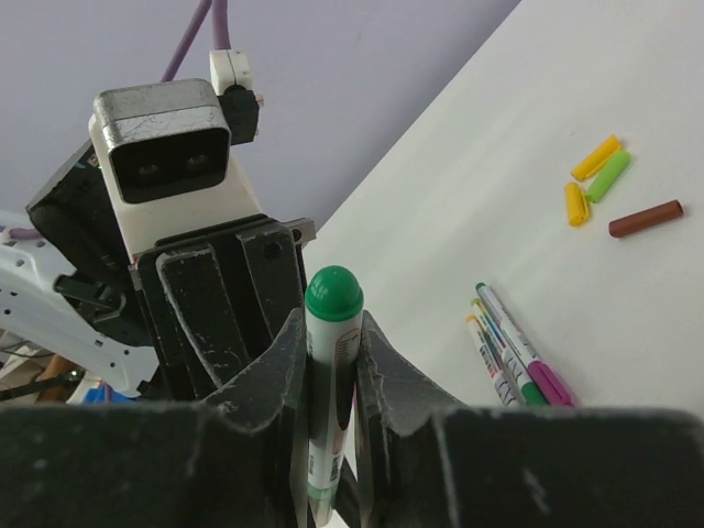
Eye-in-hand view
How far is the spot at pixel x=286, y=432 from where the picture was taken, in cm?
around 6.5 centimeters
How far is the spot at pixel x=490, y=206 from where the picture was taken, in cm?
around 46.2 centimeters
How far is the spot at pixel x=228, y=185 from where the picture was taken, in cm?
around 20.4 centimeters
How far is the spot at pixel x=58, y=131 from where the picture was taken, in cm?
around 69.5 centimeters
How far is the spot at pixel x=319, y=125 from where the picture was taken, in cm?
around 76.2 centimeters
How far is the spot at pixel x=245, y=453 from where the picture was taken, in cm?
around 4.6 centimeters
